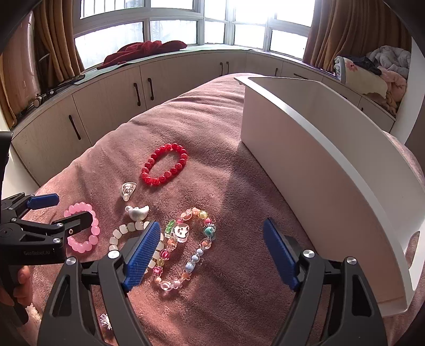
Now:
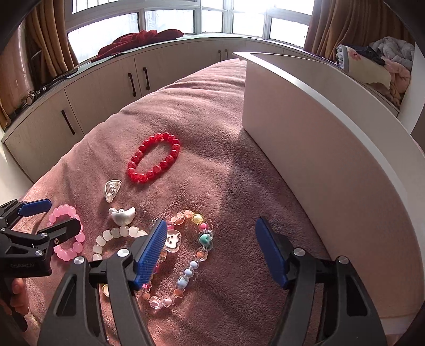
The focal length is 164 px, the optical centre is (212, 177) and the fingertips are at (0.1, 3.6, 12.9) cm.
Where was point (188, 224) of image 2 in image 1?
[194, 219]
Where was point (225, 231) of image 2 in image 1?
[225, 225]
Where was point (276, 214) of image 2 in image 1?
[268, 212]
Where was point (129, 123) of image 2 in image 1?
[140, 133]
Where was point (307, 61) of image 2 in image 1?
[300, 81]
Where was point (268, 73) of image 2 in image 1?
[263, 99]
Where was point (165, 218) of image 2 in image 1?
[174, 215]
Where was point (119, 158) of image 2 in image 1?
[133, 163]
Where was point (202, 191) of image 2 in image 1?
[207, 193]
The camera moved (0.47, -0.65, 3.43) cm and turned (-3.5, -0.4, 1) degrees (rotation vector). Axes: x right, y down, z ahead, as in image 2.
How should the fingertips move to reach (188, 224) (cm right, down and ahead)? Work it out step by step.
Same point in image 1: (194, 219)
Lens distortion: small
Corrected for the turn = (194, 219) rotated by (3.5, 0.4, -1) degrees = (196, 209)
Parallax in y = 209 - 224 = -15 px
Pixels from centre = 209 - 177 = 32 px
Depth = (focal length * move down - pixels from centre * move ahead) / parallax = (164 * (-0.65) - 32 * 3.43) / (-15) = (-106.6 - 109.76) / (-15) = -216.36 / (-15) = 14.4 cm
Right of the camera ~ -2.3 cm
Down from the camera ~ 4.3 cm
Offset = (right, down, depth) - fingertips = (-2.3, 4.3, 14.4) - (0.1, 3.6, 12.9) = (-2.4, 0.7, 1.5) cm
Would the fingertips close on that exact spot? maybe
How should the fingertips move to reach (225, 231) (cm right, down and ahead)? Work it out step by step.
Same point in image 1: (225, 225)
Lens distortion: small
Corrected for the turn = (225, 225) rotated by (3.5, 0.4, -1) degrees = (227, 214)
Parallax in y = 214 - 231 = -17 px
Pixels from centre = 214 - 177 = 37 px
Depth = (focal length * move down - pixels from centre * move ahead) / parallax = (164 * (-0.65) - 37 * 3.43) / (-17) = (-106.6 - 126.91) / (-17) = -233.51 / (-17) = 13.7 cm
Right of the camera ~ 1.1 cm
Down from the camera ~ 4.8 cm
Offset = (right, down, depth) - fingertips = (1.1, 4.8, 13.7) - (0.1, 3.6, 12.9) = (1.0, 1.2, 0.8) cm
Would the fingertips close on that exact spot? maybe
